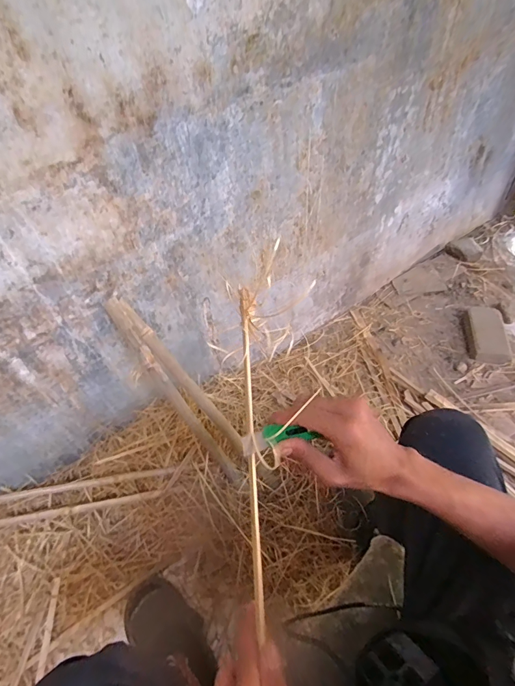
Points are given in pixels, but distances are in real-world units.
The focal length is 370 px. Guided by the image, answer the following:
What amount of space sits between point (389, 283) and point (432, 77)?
664mm

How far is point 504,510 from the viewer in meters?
0.382

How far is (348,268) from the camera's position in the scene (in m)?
1.220

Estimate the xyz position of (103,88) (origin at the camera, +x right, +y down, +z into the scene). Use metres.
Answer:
(-0.234, -0.387, 0.561)

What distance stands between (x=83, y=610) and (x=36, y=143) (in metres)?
0.950

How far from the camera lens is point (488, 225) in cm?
163.6

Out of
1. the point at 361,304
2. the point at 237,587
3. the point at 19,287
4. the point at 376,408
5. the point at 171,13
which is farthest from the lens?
the point at 361,304

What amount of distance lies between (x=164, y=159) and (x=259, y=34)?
26.9cm

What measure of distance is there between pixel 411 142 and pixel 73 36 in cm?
88.7

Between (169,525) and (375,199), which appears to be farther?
(375,199)

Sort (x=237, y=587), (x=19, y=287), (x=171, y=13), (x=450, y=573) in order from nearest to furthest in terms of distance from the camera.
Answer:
(x=450, y=573) → (x=171, y=13) → (x=19, y=287) → (x=237, y=587)

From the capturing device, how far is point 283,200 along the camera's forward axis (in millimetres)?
889

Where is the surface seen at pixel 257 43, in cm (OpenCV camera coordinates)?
(0.1, -52.8, 65.2)

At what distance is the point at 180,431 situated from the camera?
987 millimetres

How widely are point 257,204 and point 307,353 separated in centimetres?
55.6

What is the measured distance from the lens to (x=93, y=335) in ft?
2.644

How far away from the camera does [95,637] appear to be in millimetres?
818

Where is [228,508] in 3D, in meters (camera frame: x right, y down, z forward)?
(-0.070, 0.398, 0.891)

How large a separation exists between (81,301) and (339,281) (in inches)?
31.81

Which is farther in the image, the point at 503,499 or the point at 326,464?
the point at 503,499

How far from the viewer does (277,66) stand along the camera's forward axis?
699 millimetres

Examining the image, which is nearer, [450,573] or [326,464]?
[326,464]

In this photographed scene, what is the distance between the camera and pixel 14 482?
2.929 feet
